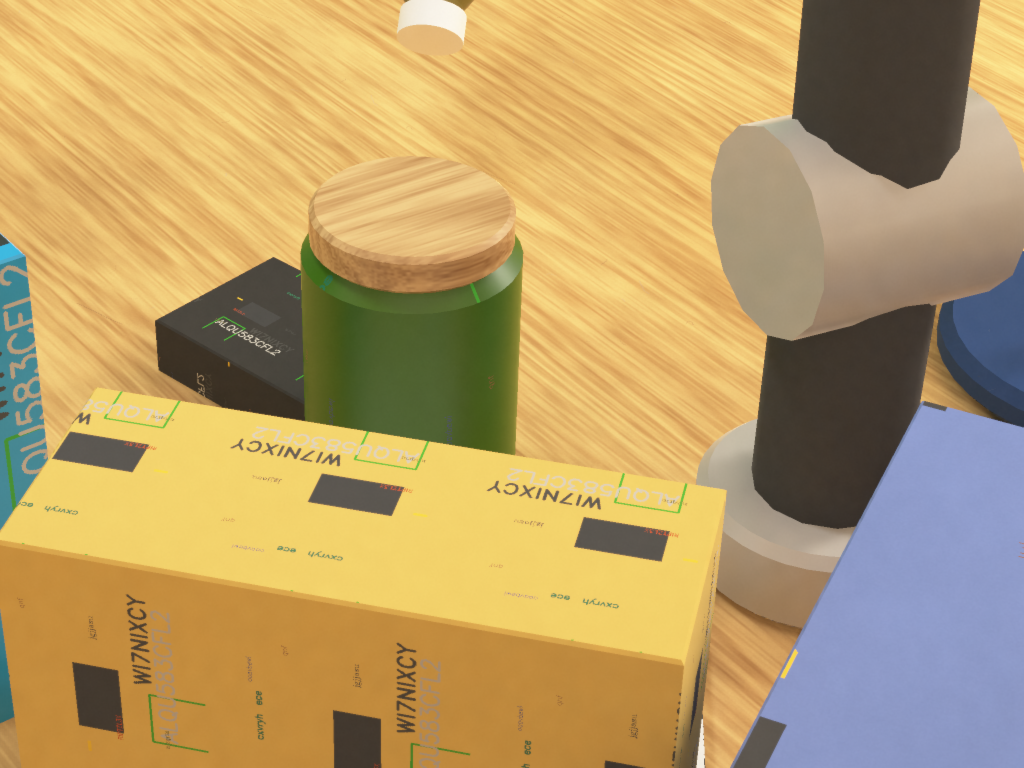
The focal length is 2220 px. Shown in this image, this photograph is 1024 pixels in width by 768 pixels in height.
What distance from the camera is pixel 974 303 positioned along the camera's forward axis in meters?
0.95

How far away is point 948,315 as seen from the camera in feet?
3.11

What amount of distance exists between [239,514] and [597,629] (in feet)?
0.28

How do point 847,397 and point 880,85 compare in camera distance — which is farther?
point 847,397

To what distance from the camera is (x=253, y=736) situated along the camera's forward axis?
0.49 metres

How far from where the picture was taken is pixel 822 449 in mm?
778

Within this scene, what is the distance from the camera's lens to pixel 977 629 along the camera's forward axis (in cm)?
48.8

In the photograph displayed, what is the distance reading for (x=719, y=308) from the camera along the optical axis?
97.6 cm

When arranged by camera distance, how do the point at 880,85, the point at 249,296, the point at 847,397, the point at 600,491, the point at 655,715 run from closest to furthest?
the point at 655,715 → the point at 600,491 → the point at 880,85 → the point at 847,397 → the point at 249,296

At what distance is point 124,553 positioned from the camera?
1.562 feet

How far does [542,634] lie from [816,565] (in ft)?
1.11

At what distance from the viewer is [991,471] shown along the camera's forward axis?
1.755 feet

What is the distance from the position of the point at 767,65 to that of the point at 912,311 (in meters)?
0.44

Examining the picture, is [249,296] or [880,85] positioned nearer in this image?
[880,85]

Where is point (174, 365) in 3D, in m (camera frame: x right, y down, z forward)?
(-0.139, -0.008, 0.913)

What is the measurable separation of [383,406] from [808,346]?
0.15 m

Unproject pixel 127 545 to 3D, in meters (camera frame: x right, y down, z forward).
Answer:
(-0.083, 0.035, 0.478)

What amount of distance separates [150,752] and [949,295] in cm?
35.6

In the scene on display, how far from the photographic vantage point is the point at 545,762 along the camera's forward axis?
47.8cm

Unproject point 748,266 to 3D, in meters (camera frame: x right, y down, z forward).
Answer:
(0.080, -0.040, 0.754)

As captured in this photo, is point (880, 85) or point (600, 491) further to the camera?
point (880, 85)

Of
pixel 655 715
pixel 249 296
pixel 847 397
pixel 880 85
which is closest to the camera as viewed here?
pixel 655 715

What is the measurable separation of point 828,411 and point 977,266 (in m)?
0.07
